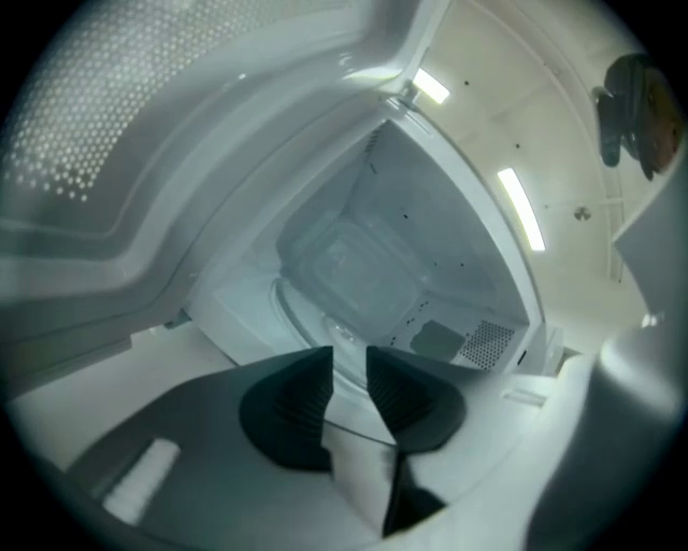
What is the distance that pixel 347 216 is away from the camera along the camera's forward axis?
0.33m

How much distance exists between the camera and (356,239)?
1.109 ft

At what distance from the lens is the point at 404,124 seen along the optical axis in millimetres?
92
